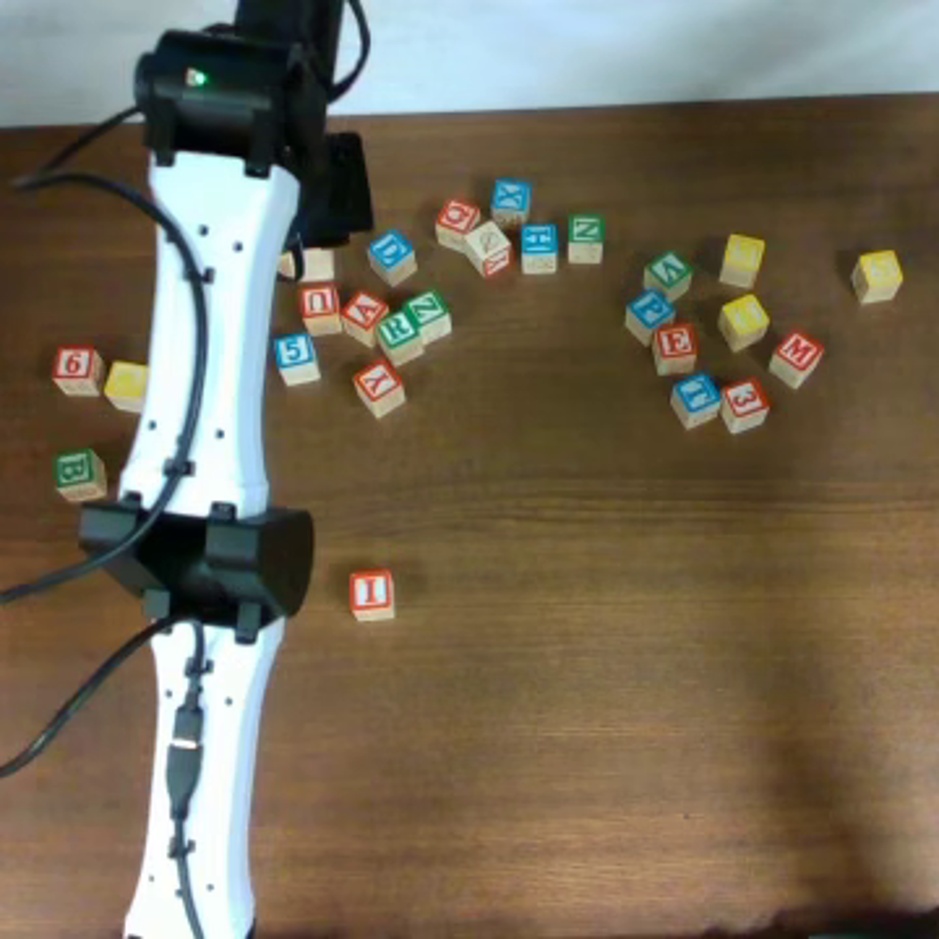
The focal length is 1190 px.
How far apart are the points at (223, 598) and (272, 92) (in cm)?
27.1
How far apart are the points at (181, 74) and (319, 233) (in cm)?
18.9
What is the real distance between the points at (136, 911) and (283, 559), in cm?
22.5
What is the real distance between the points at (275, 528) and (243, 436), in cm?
5.0
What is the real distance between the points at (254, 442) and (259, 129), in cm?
15.6
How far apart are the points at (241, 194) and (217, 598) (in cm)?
22.3
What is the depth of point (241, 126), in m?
0.58
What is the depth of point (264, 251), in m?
0.60
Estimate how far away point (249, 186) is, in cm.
58.1
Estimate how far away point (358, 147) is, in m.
0.77
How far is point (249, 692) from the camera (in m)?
0.67
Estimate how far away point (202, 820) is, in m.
0.67
